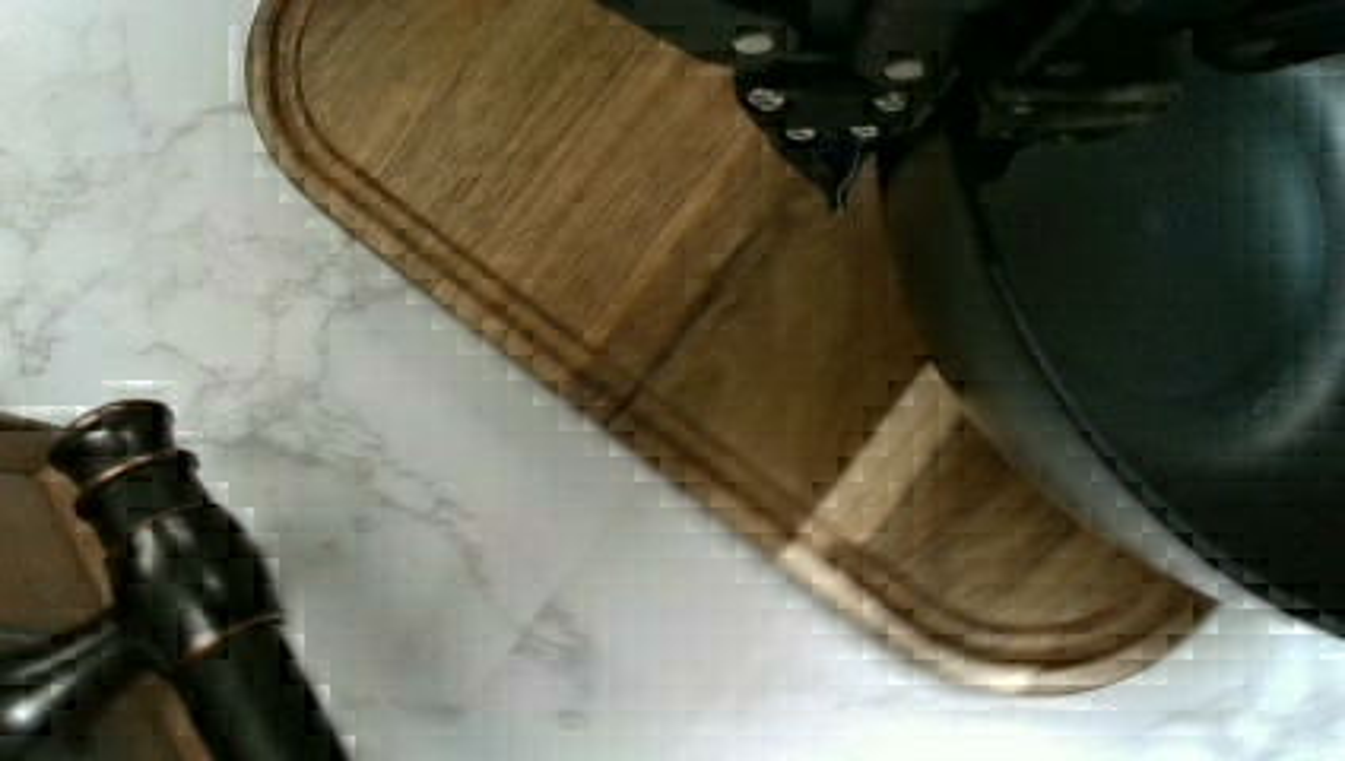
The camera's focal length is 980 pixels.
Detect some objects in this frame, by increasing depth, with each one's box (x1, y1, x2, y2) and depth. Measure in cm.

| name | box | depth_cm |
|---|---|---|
| dark pepper mill | [0, 400, 346, 761] | 18.9 |
| brown box | [0, 415, 209, 761] | 24.8 |
| wooden cutting board | [247, 0, 1209, 691] | 27.2 |

